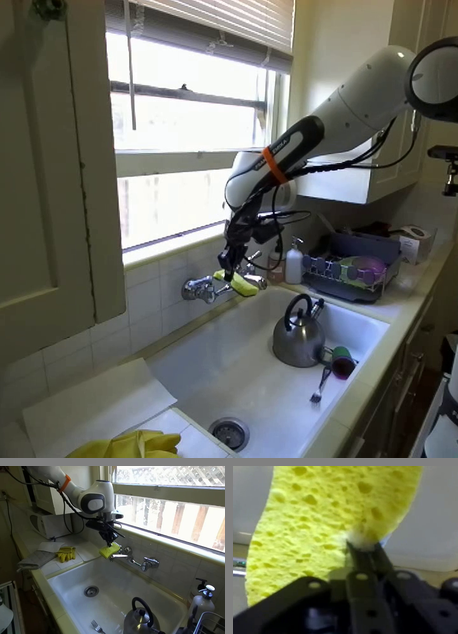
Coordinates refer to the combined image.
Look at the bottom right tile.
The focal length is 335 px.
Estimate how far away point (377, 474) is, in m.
0.140
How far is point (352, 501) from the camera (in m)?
0.143
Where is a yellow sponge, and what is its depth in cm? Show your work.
Position in the image: (340, 476)
Edge pixels: (268, 498), (403, 518)
Size in pixels = sqrt((403 - 268)**2 + (518 - 498)**2) = 136 px
True size ~ 5.9 cm
Distance from the camera = focal length * true size / size in pixels = 335 * 5.9 / 136 = 14.5 cm
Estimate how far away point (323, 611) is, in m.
0.120
